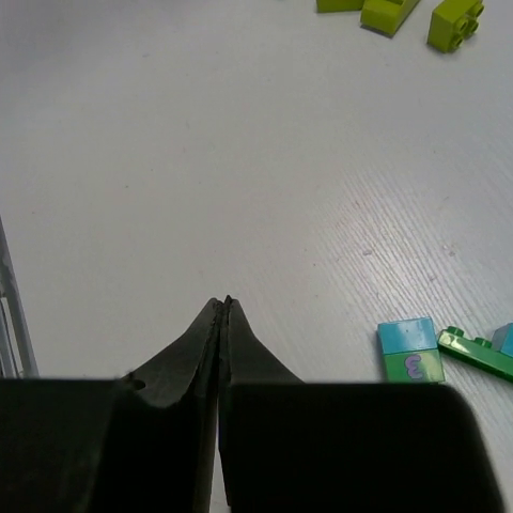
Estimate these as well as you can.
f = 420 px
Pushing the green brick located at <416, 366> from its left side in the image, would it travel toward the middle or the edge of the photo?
the edge
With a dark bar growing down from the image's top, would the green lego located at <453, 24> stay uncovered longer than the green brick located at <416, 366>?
no
